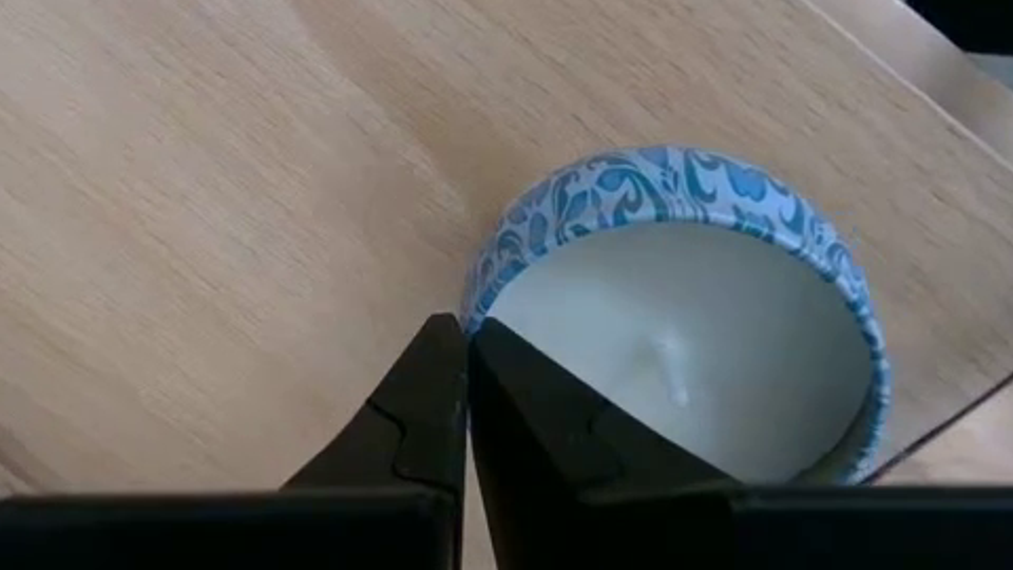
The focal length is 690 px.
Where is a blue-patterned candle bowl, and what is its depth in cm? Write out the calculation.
Position in the image: (665, 269)
Edge pixels: (518, 198), (887, 399)
Size in the image = √((887 - 518)² + (399 - 198)²) = 420 px
Physical size ≈ 6.2 cm
Distance = focal length · physical size / size in the image = 690 · 6.2 / 420 = 10.2 cm
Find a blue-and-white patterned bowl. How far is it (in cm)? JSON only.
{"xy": [653, 184], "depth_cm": 9.2}
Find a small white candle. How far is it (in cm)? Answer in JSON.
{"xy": [680, 315], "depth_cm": 10.3}
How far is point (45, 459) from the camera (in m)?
0.181
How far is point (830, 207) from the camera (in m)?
0.121
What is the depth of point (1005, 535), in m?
0.036
